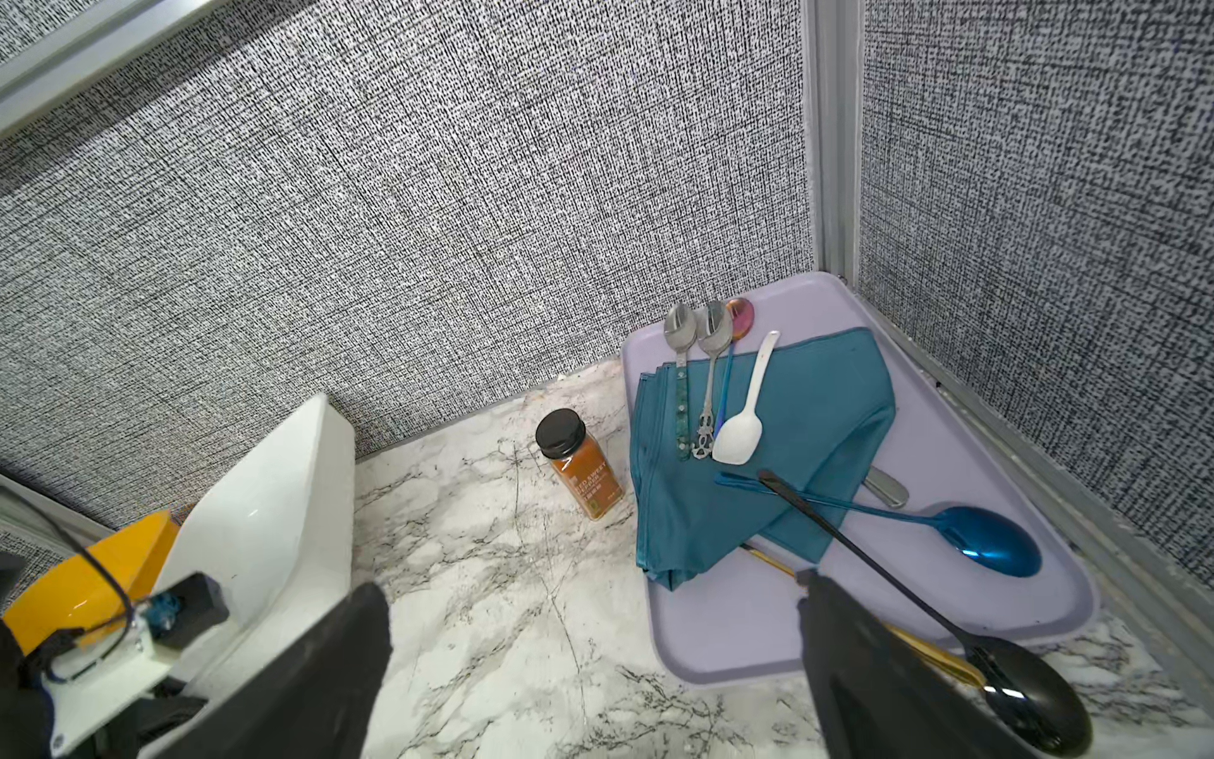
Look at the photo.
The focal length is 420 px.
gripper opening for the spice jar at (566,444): 42 millimetres
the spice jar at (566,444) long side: 108 millimetres
